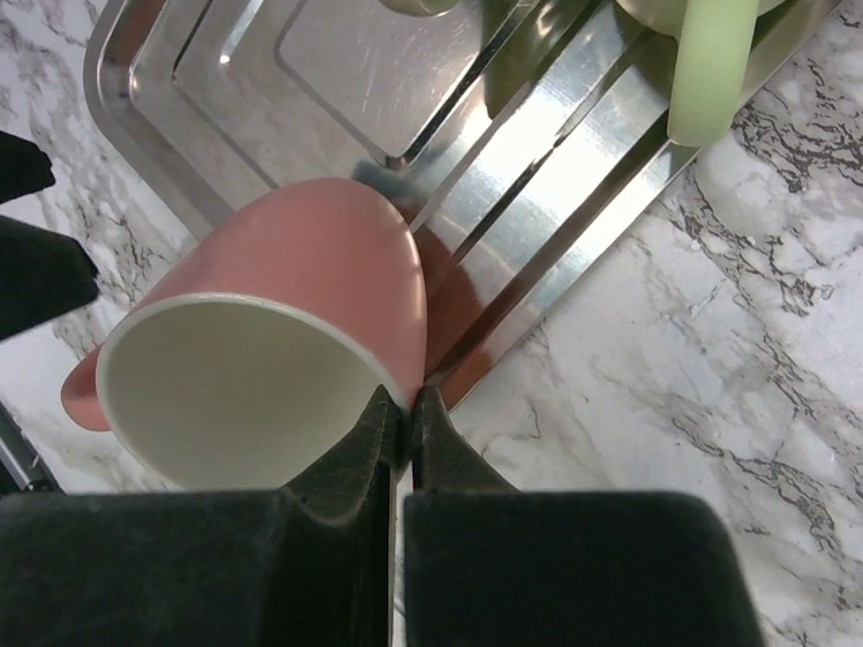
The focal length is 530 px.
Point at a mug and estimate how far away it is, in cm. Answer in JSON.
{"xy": [250, 360], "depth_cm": 17.4}
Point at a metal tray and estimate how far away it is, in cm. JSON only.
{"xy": [504, 120], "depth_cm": 20.6}
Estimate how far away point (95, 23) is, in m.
0.276
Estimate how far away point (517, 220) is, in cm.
20.8
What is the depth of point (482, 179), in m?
0.212
